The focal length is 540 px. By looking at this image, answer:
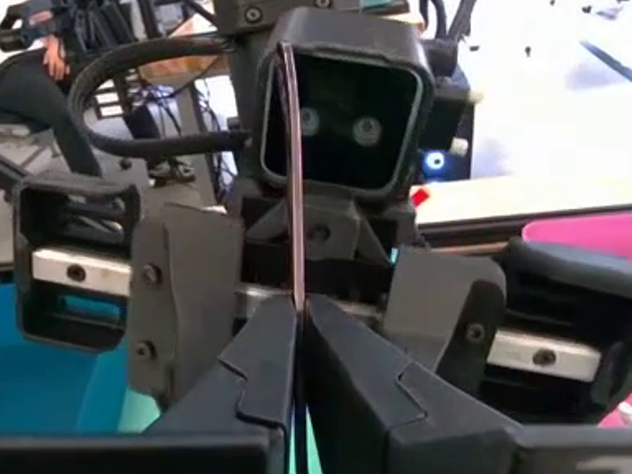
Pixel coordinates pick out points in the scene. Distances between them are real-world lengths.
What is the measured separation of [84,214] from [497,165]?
2.522 metres

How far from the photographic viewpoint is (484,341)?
144 millimetres

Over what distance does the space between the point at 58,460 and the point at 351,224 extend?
0.130 meters

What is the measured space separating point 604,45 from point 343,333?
4.082 meters

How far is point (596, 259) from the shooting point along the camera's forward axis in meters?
0.160

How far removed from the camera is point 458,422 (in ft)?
0.207

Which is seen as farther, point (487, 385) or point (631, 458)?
point (487, 385)

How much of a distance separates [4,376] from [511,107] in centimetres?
301.8

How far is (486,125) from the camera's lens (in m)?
2.890

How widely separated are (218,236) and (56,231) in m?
0.063

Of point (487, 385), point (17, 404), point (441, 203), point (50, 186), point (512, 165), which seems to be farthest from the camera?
point (512, 165)

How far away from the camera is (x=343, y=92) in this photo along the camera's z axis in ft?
0.494

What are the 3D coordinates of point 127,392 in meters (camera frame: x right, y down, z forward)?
(-0.157, 0.129, 0.432)

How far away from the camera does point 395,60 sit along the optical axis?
0.144 meters

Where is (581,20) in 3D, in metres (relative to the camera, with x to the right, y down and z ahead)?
(1.873, -1.538, 4.001)

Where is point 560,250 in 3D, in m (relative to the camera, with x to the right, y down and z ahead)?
(0.069, 0.004, 0.160)

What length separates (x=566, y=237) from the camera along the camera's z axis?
475 mm

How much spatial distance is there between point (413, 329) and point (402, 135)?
56 millimetres

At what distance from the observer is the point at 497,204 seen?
24.11 inches

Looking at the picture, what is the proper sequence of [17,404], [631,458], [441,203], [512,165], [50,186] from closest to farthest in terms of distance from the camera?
[631,458] < [50,186] < [17,404] < [441,203] < [512,165]

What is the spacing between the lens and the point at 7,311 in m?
0.485

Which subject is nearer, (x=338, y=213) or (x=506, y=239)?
(x=338, y=213)

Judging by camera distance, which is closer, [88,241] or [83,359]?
[88,241]
